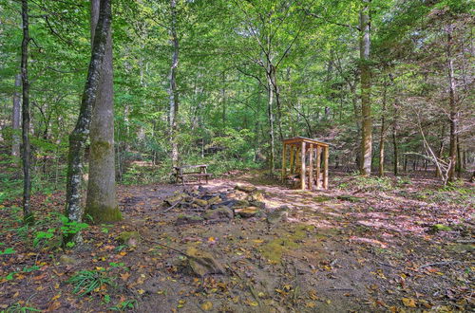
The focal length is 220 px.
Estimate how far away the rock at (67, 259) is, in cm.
288.9
